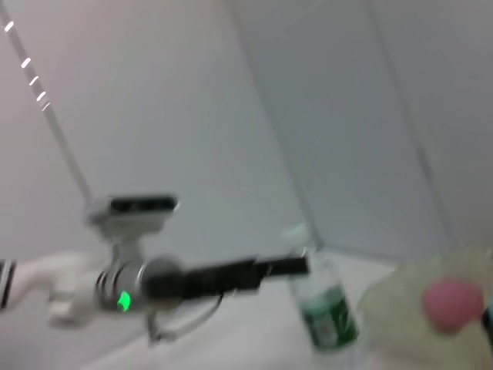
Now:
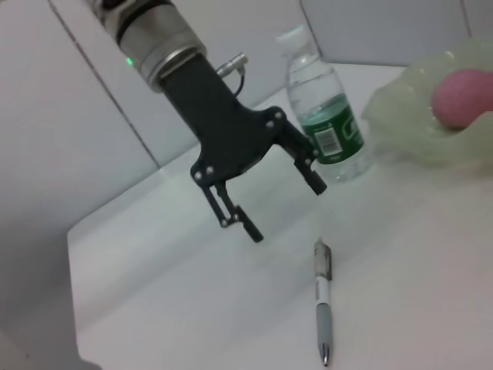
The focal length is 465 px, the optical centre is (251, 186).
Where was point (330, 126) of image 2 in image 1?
[328, 313]
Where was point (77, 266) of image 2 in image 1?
out of view
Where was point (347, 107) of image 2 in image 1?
[343, 298]
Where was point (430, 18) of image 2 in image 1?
[418, 225]
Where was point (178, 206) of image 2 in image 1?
out of view
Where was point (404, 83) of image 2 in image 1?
[396, 281]
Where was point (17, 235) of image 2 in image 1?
out of view
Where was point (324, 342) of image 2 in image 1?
out of view
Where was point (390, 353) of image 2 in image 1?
out of view
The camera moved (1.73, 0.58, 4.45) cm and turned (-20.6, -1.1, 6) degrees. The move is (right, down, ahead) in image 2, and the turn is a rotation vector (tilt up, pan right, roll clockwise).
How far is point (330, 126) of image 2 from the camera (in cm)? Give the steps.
Match in image 1: (328, 313)
Lens distortion: small
Corrected for the turn = (328, 313) rotated by (20.6, 1.1, -6) degrees = (339, 134)
Parallax in x = 339 - 330 = 9 px, too small to triangulate
Depth by eye ≈ 50.6 cm
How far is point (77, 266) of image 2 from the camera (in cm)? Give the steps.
Match in image 1: out of view, so can't triangulate
Depth by eye ≈ 70.1 cm
